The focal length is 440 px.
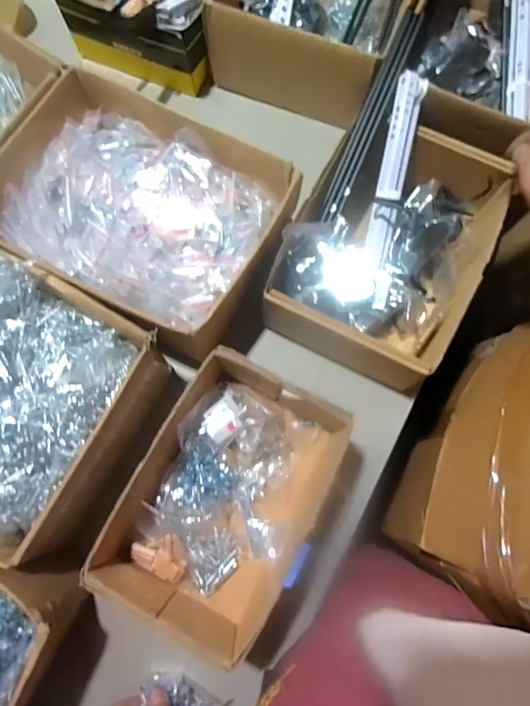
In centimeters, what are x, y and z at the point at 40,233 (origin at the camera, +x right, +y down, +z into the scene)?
(-27.3, -14.6, 53.2)

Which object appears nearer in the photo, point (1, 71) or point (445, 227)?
point (445, 227)

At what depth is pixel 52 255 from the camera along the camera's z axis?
0.520m

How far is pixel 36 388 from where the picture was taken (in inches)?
17.93

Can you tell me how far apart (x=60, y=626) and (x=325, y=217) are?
0.547m

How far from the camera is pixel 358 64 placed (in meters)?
0.580

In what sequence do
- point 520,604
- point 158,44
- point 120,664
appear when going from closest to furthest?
point 520,604 < point 120,664 < point 158,44

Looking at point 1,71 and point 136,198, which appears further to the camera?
point 1,71

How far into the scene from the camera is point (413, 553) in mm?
639

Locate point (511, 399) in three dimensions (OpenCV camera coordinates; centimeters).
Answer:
(28.5, 5.4, 50.5)

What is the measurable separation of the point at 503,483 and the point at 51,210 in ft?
2.018

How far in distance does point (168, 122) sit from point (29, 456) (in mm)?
430

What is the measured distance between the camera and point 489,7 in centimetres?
68.8

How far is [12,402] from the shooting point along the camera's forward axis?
44.1 centimetres

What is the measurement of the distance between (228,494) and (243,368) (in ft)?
0.489

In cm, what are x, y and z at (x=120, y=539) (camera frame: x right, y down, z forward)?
(-14.8, 19.1, 44.8)

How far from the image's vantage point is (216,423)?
1.566 ft

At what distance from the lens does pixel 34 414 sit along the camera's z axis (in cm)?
44.5

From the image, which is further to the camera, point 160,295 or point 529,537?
point 160,295

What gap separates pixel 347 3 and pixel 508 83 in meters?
0.283

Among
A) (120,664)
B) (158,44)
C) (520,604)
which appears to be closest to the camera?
(520,604)

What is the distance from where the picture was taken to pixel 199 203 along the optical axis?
55.2cm

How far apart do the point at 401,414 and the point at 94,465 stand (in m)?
0.369
